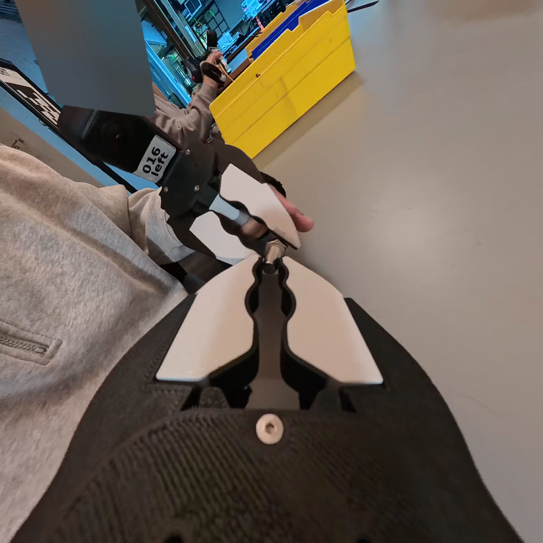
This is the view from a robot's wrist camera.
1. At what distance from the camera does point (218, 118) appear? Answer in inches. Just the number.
16.5
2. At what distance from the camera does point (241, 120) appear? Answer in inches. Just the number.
17.1
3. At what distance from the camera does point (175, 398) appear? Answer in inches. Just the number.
2.3
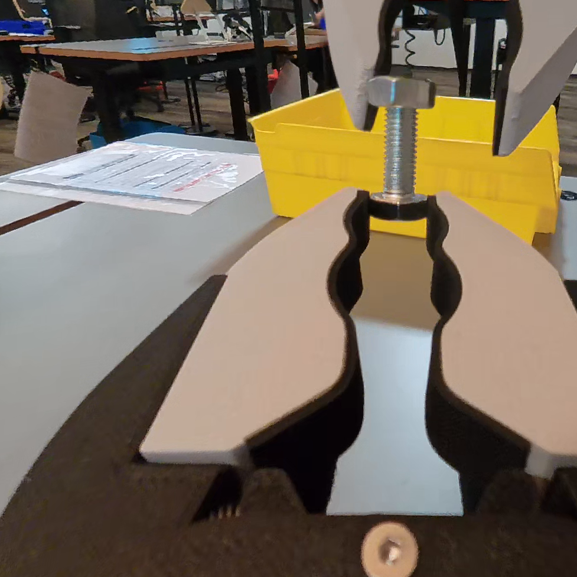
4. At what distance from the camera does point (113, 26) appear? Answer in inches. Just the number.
147.1
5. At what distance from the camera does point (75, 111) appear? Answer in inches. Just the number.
105.4
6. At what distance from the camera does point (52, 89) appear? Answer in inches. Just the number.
100.6
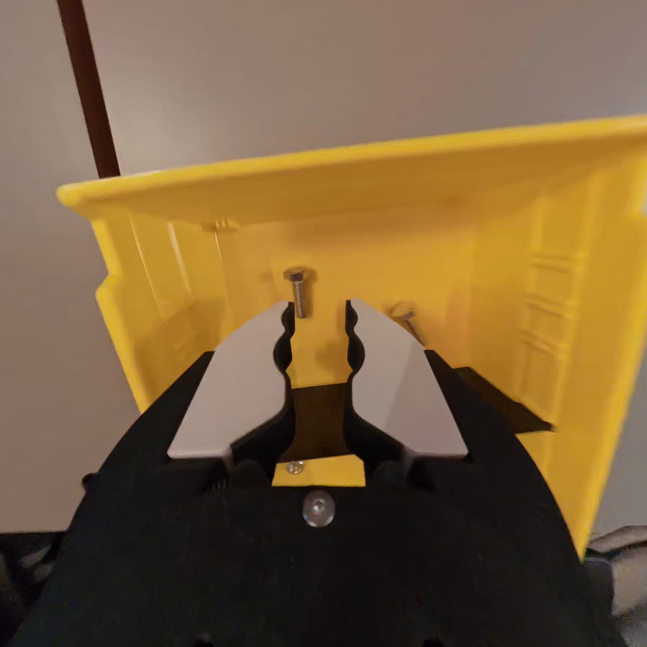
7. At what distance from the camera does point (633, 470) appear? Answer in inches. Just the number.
10.8
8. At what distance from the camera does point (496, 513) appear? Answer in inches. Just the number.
2.1
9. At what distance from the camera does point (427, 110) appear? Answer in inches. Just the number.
6.9
